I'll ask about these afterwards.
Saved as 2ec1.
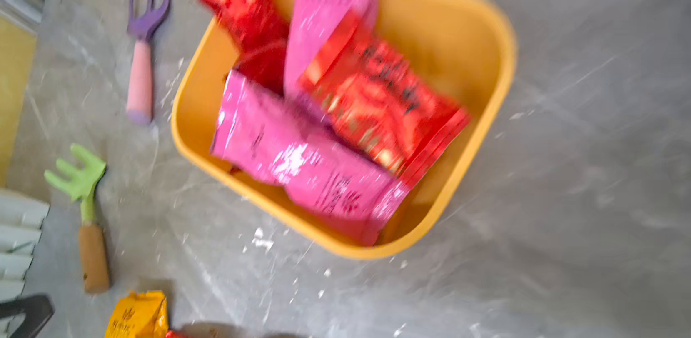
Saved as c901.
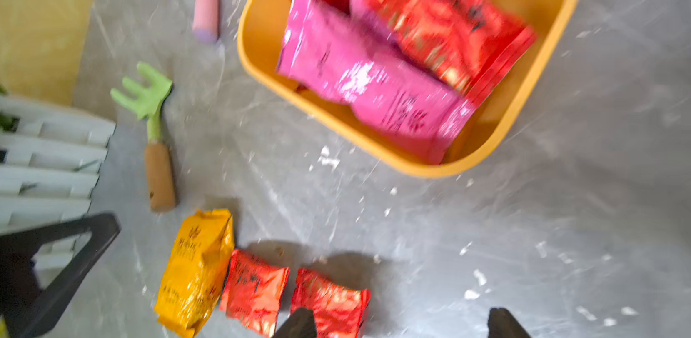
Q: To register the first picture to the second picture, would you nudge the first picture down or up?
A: up
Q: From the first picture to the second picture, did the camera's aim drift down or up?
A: down
